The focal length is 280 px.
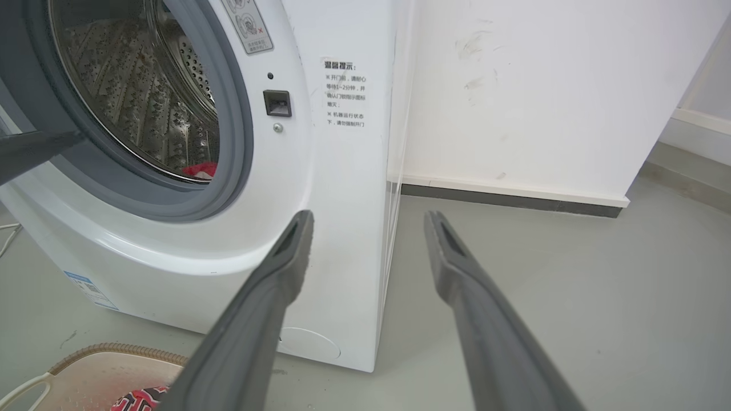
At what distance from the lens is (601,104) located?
668 millimetres

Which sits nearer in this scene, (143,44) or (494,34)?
(143,44)

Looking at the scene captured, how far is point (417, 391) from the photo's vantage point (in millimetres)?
481

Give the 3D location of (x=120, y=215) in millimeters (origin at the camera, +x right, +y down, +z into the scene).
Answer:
(-344, 20, 387)

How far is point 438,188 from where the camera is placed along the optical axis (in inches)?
36.02

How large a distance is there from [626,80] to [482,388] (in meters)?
0.88

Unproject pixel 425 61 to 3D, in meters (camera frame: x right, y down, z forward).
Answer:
(0.159, -0.359, 0.716)

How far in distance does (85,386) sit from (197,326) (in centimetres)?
16.8

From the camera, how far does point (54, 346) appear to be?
1.741 feet

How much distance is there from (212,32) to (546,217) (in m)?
0.94

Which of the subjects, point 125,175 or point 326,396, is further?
point 326,396

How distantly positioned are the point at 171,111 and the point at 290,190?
53.1 cm

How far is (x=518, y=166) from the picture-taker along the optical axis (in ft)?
2.66

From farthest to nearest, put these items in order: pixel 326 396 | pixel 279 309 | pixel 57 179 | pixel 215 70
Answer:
pixel 326 396, pixel 57 179, pixel 215 70, pixel 279 309

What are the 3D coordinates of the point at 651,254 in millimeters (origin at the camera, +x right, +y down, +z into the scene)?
(778, 142, 718)

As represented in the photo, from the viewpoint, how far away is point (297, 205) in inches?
11.36

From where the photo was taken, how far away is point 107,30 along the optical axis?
1.569 feet

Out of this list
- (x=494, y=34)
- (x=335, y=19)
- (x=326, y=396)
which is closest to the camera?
(x=335, y=19)

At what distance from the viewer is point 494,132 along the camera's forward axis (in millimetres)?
775

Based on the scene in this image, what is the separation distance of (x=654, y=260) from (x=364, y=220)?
35.12 inches

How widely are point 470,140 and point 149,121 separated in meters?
0.79

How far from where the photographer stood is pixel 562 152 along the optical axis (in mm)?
759
